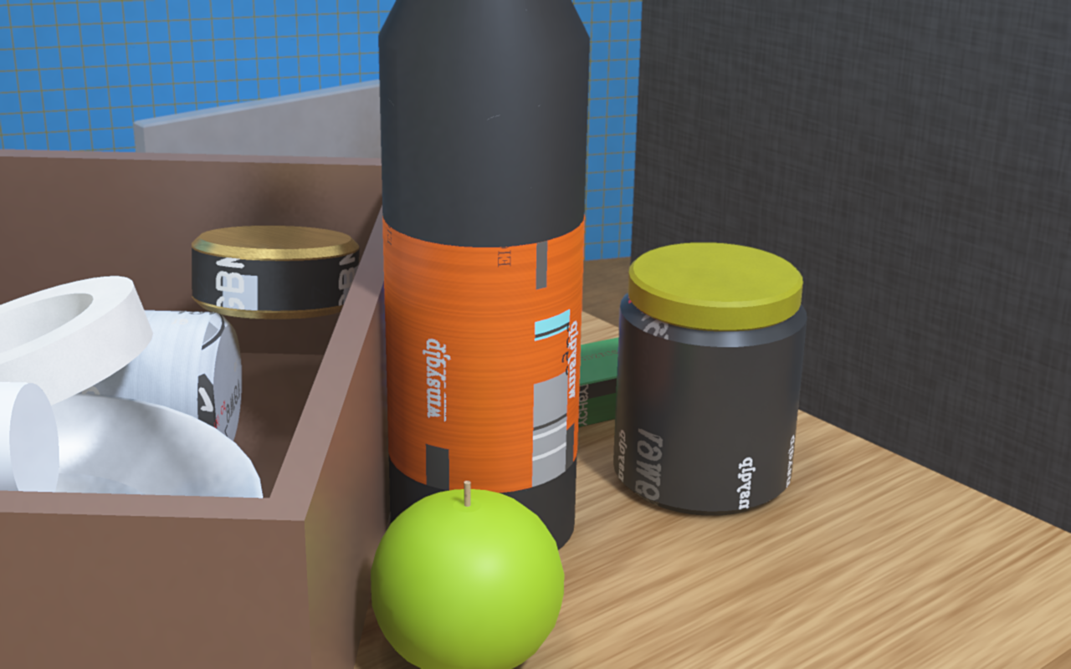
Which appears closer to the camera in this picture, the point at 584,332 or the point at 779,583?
the point at 779,583

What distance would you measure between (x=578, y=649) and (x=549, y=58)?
0.242m

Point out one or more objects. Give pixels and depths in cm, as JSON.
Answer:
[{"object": "can", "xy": [273, 271], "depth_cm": 72.8}]

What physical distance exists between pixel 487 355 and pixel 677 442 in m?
0.121

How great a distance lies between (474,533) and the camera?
1.868 ft

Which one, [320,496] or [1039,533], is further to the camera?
[1039,533]

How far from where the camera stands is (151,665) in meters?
0.501

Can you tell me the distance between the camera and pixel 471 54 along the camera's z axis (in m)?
0.580

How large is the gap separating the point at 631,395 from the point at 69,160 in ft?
1.161

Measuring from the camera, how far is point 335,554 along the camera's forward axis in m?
0.545

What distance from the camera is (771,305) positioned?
681mm

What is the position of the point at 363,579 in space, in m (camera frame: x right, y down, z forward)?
(-0.072, 0.103, 0.627)

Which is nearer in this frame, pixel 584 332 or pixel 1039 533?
pixel 1039 533

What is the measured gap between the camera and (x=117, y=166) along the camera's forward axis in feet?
2.742

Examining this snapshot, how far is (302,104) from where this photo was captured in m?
2.794

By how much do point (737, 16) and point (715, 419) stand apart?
62.4 centimetres

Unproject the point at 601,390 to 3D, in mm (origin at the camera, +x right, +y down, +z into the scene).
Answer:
(35, 30, 801)

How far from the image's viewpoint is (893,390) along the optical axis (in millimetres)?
1202
